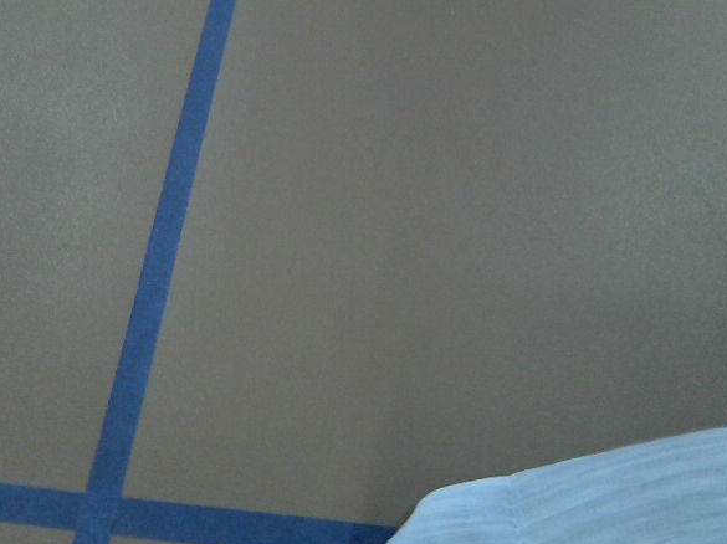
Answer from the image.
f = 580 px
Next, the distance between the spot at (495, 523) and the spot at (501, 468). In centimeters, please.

1.6 centimeters

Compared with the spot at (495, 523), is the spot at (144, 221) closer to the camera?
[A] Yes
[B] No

[B] No

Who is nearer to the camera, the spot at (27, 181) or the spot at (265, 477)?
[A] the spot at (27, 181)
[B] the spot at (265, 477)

[B] the spot at (265, 477)

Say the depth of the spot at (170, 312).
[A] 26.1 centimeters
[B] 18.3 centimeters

[B] 18.3 centimeters

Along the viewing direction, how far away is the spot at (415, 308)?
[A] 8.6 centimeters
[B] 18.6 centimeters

[B] 18.6 centimeters

